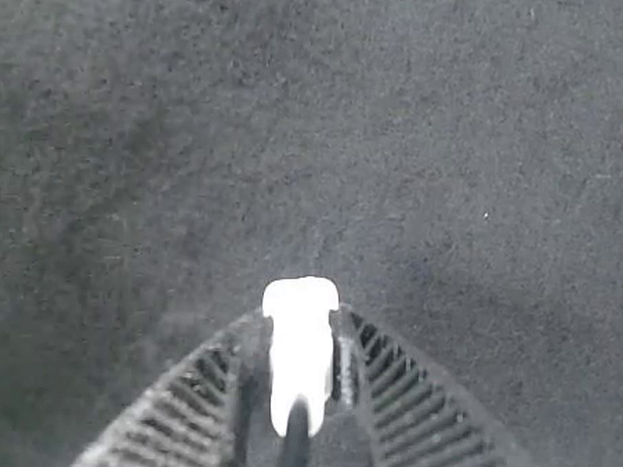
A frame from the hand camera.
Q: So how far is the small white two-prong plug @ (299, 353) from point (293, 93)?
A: 9.3 cm
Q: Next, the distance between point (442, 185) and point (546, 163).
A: 3.3 cm
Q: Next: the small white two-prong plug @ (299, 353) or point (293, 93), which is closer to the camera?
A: the small white two-prong plug @ (299, 353)
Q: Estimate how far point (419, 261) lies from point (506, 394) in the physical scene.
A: 4.6 cm
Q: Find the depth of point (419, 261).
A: 18.3 cm
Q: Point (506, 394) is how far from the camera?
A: 18.0 cm
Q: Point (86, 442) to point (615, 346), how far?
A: 15.4 cm
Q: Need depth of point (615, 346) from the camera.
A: 18.3 cm
